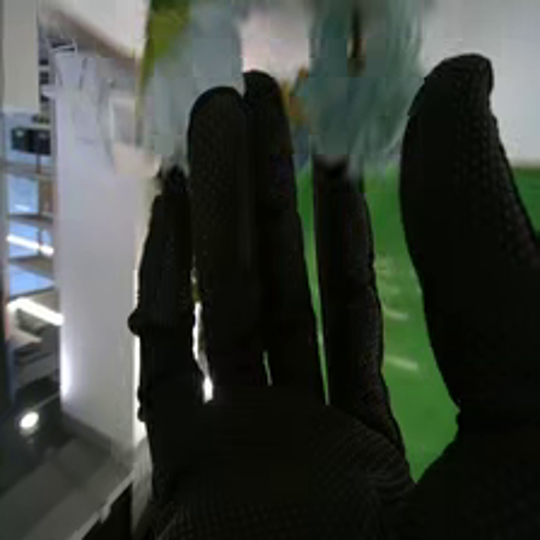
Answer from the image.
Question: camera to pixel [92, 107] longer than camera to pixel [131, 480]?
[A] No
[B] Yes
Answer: A

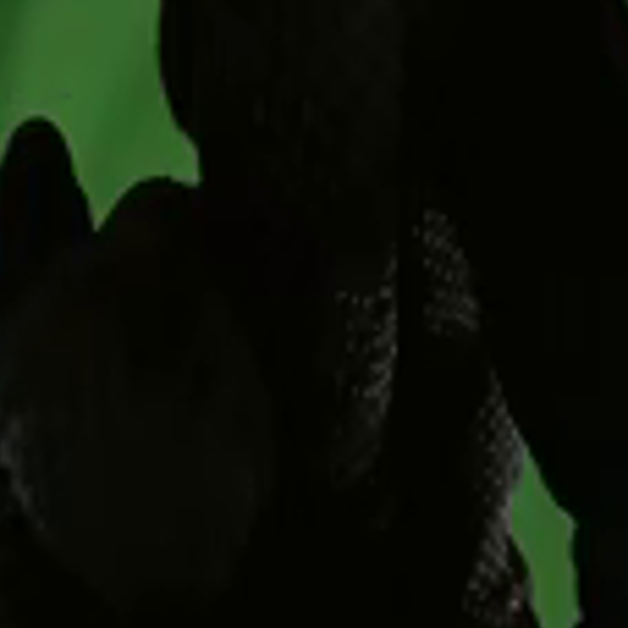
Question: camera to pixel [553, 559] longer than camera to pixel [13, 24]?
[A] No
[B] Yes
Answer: B

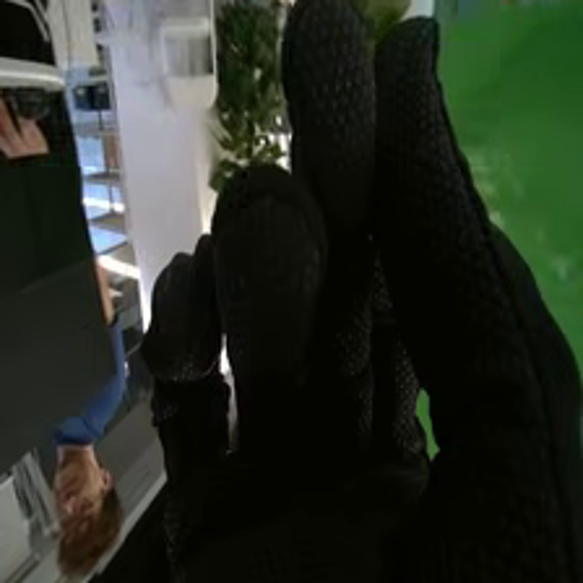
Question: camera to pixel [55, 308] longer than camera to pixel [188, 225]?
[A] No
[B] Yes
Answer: A

